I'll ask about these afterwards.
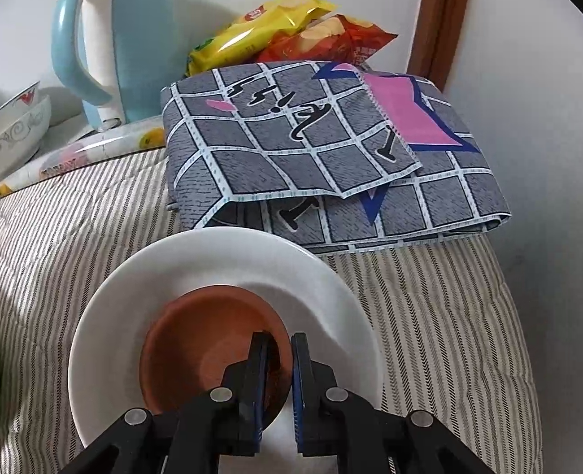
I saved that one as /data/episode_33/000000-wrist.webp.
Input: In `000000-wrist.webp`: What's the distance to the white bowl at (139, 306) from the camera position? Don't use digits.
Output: Eleven centimetres.
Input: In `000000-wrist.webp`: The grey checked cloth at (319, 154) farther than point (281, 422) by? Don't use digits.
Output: Eight centimetres.
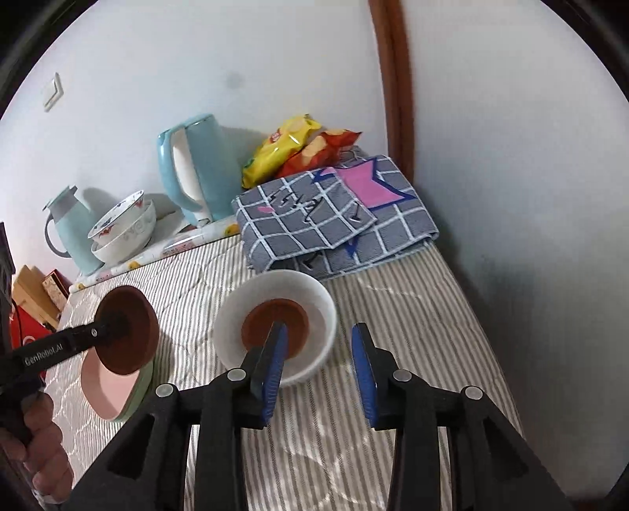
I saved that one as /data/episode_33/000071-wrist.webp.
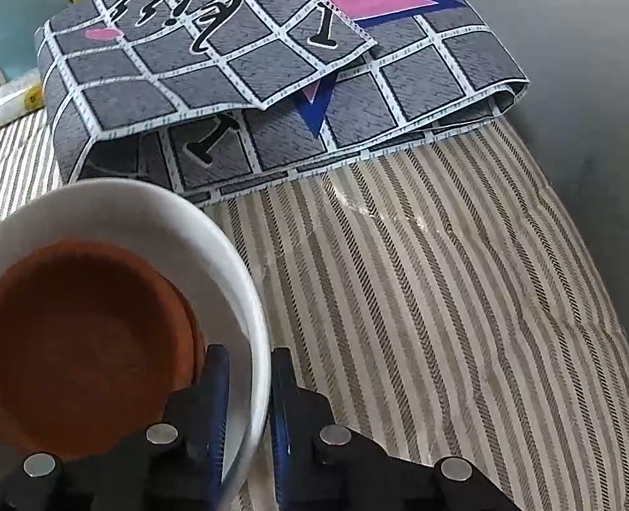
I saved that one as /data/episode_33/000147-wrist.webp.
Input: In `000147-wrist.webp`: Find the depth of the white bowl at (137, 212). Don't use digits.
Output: Twelve centimetres.
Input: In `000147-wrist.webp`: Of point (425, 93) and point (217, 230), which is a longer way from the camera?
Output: Point (425, 93).
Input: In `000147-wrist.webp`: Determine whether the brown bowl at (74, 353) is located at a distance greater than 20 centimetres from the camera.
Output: No.
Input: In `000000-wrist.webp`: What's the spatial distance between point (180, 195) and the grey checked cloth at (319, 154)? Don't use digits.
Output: Ten centimetres.
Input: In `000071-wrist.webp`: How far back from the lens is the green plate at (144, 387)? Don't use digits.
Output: Twenty-two centimetres.
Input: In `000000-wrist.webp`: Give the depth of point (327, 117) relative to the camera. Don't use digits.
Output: Twenty centimetres.
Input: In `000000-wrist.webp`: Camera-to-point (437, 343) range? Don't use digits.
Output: Fifteen centimetres.
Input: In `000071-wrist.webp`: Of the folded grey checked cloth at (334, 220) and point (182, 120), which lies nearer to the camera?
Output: The folded grey checked cloth at (334, 220).
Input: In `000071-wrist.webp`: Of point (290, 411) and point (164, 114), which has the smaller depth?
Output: Point (290, 411).
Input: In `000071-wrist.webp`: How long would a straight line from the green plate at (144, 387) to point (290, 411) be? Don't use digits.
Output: Nineteen centimetres.
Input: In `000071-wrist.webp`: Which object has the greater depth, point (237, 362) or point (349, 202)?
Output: Point (349, 202).
